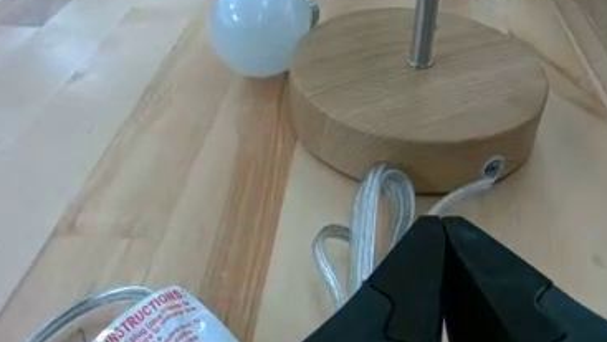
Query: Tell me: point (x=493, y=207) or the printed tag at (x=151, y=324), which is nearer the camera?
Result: the printed tag at (x=151, y=324)
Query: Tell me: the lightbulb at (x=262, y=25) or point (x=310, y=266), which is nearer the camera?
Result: point (x=310, y=266)
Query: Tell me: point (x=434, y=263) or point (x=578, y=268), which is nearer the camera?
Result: point (x=434, y=263)
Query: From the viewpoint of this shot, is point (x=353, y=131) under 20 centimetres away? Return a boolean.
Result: false
